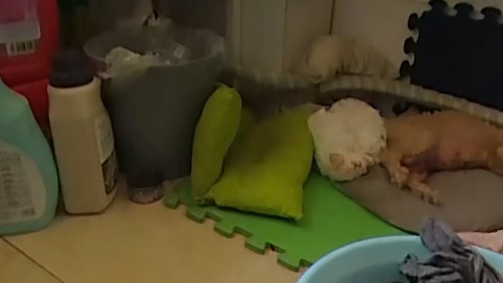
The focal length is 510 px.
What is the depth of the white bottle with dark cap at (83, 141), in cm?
87.1
